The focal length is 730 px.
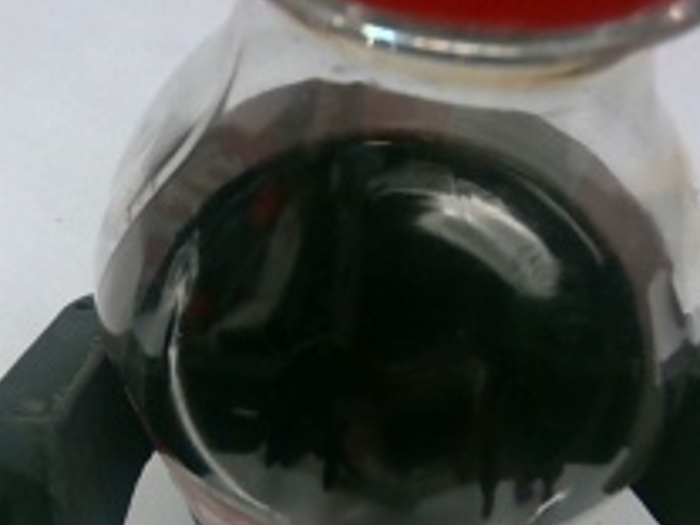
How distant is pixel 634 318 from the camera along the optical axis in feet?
0.227

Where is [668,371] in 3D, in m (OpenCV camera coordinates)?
(0.032, 0.011, 0.076)

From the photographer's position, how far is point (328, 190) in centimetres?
6.4

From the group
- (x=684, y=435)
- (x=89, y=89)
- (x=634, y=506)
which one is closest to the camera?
(x=684, y=435)

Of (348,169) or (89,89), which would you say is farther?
(89,89)

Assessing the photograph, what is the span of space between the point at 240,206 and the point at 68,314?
0.037 meters

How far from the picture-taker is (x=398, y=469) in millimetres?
66

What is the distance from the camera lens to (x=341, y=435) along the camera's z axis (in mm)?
66

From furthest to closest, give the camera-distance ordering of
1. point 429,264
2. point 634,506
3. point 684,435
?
point 634,506 > point 684,435 > point 429,264

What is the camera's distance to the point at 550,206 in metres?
0.065

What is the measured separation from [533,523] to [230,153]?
4.5 cm

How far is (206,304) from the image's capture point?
0.066 m

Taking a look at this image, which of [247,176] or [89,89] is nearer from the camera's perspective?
[247,176]

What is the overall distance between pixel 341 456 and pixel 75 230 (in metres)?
0.155

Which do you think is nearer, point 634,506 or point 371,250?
point 371,250

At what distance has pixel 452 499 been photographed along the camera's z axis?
0.067 m

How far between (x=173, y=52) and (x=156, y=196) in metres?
0.183

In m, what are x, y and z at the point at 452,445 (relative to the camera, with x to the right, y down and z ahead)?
(0.009, 0.017, 0.066)

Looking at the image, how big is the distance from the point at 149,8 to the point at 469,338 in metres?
0.222

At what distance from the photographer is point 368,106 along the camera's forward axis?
0.209ft

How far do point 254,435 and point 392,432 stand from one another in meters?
0.013

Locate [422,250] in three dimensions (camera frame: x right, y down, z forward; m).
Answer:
(0.006, -0.001, 0.063)

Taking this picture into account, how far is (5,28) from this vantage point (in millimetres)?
242
